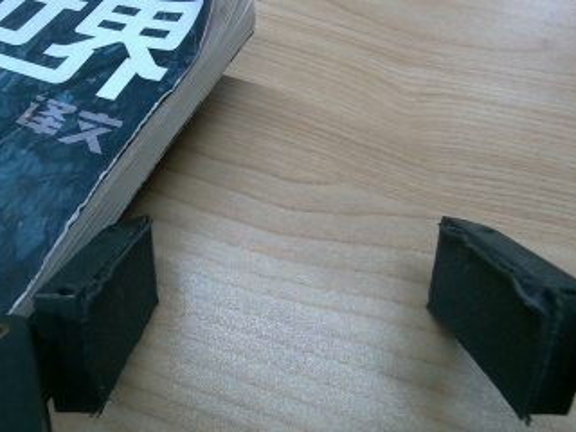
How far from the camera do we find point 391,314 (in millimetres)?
103

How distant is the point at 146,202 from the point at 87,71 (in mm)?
39

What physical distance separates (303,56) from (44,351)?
0.131 metres

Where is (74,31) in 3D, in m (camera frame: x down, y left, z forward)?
(-0.054, 0.062, 0.109)

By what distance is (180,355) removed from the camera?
95 millimetres

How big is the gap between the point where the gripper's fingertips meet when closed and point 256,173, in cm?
2.4

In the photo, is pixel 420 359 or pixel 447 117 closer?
pixel 420 359

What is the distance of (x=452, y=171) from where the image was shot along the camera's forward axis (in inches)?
5.00

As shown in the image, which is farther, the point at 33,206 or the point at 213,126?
the point at 213,126

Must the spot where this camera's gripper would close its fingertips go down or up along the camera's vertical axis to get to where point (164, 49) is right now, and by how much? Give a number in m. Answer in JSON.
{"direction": "up", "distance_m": 0.051}

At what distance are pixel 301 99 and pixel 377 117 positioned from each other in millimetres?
27

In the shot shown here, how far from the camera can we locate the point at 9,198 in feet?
0.264

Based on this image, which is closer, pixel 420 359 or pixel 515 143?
pixel 420 359

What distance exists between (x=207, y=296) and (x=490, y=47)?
0.143m

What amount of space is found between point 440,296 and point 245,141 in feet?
0.243

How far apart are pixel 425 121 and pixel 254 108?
59mm

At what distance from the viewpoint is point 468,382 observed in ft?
0.317

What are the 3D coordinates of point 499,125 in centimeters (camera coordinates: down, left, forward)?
(-3.1, -7.2, 13.8)

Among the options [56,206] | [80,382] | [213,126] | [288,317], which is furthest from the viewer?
[213,126]

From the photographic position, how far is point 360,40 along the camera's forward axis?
156 mm

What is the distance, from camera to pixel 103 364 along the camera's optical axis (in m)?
0.062

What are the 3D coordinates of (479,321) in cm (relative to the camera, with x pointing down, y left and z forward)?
(2.0, -3.6, 7.7)

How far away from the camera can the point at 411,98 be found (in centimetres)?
14.2

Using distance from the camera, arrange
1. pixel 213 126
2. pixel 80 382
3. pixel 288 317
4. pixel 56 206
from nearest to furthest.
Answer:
pixel 80 382 → pixel 56 206 → pixel 288 317 → pixel 213 126

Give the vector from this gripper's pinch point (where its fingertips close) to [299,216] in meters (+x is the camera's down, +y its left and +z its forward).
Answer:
(-0.006, -0.003, 0.003)

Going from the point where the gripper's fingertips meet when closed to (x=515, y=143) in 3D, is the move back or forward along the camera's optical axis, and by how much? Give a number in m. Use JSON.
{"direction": "forward", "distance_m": 0.022}

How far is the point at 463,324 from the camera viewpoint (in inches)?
3.20
